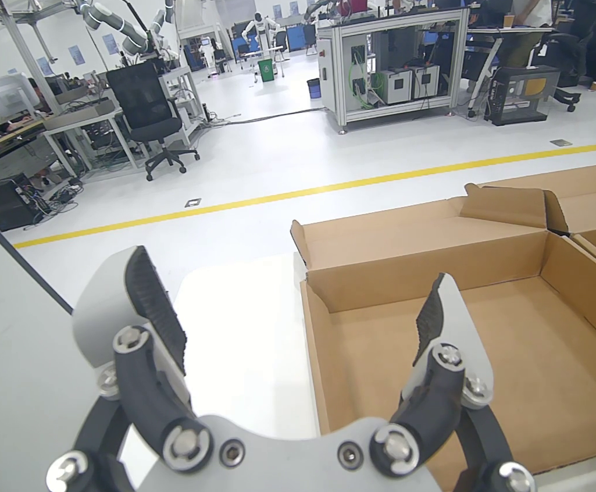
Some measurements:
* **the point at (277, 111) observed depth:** 3.91m
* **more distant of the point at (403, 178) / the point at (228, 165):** the point at (228, 165)
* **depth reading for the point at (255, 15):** 5.53m
